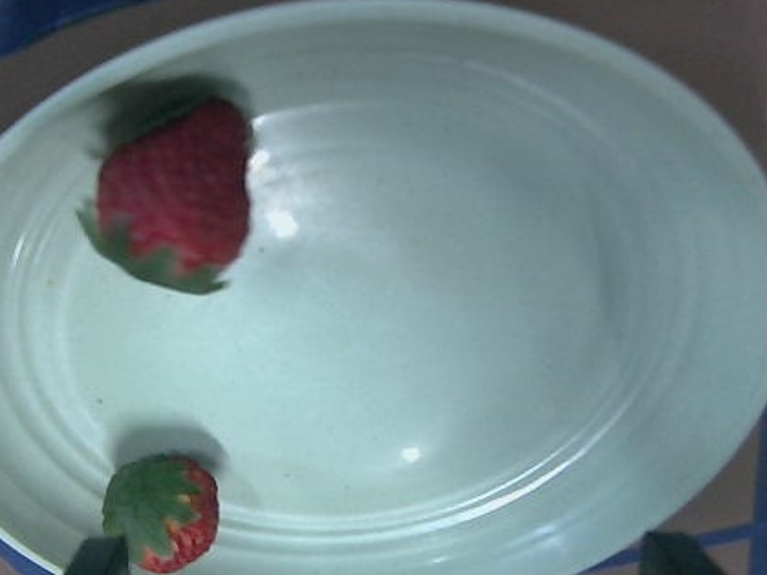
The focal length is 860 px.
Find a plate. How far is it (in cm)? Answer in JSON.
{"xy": [496, 332], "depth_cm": 20.8}
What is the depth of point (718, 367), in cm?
20.3
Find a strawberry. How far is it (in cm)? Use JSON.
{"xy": [163, 497], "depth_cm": 22.1}
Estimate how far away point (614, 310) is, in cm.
20.3
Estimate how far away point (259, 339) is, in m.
0.205
